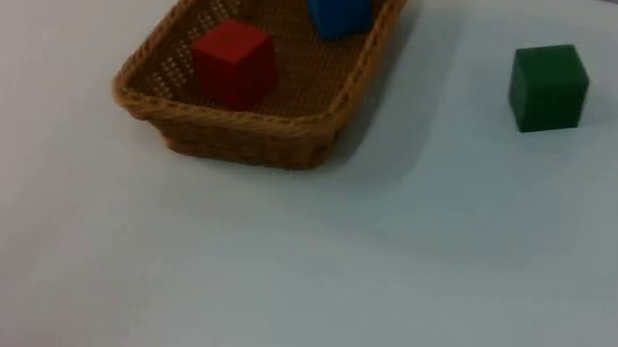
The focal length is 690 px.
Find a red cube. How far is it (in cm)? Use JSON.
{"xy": [234, 63], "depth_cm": 55.6}
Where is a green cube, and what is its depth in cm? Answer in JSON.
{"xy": [549, 83], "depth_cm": 53.7}
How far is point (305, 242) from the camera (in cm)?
51.0
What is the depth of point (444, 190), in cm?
53.7
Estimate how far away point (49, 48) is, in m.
0.691
